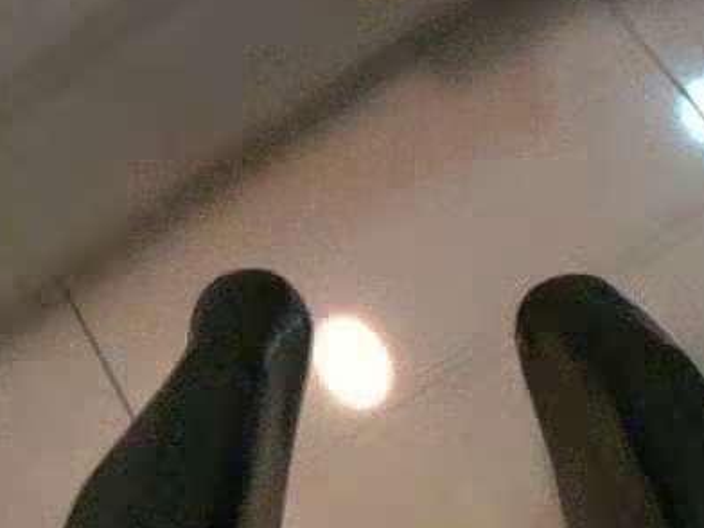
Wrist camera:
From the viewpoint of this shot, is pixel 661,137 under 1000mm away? Yes
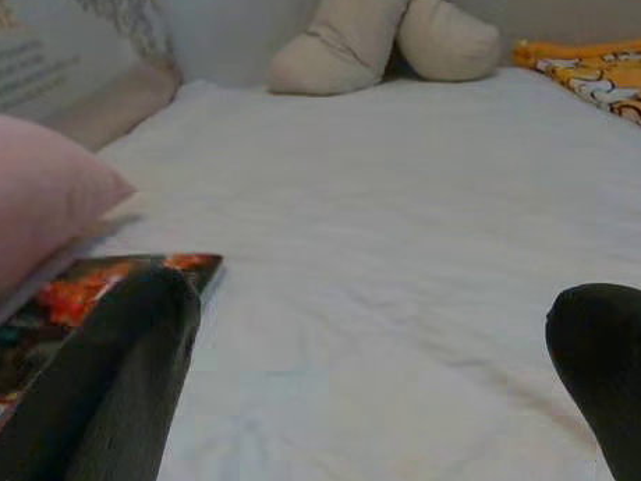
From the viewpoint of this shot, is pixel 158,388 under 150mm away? Yes
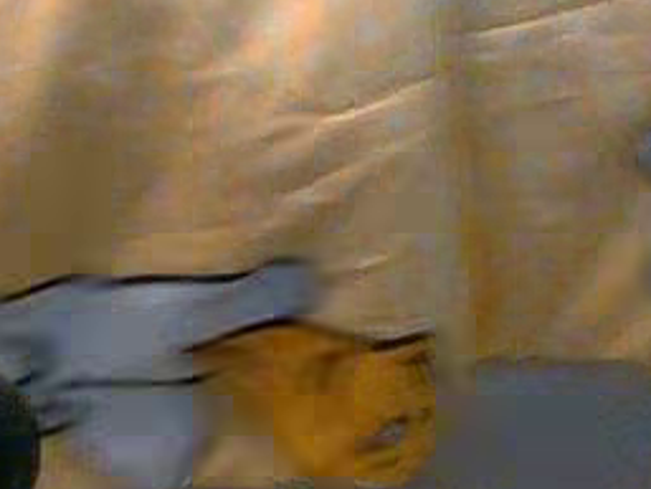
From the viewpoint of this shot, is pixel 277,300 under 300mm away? No
